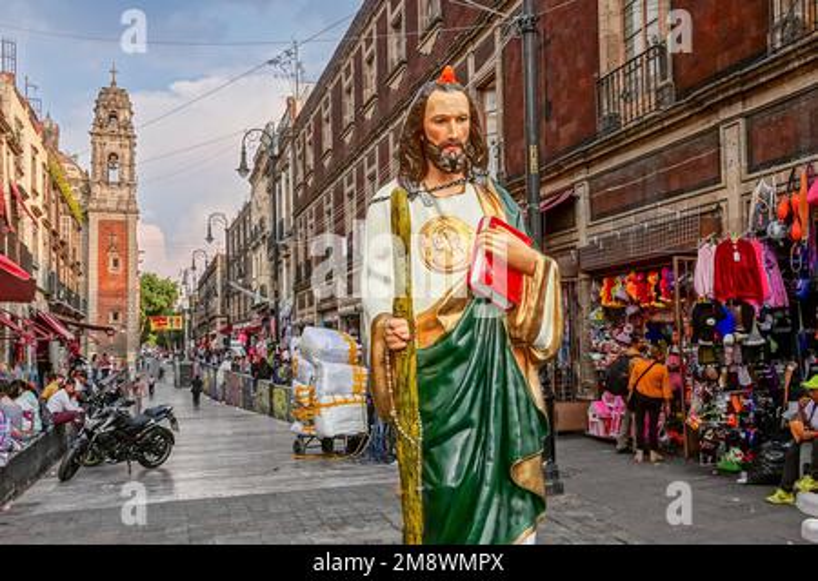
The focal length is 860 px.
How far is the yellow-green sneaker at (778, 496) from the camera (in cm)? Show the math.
Edges: (765, 498), (794, 500)
Real size across the view ≈ 25.2 cm
Apparent size = √((794 - 765)² + (500 - 498)²) = 29 px
Distance = focal length · real size / apparent size = 860 · 25.2 / 29 = 747.3 cm
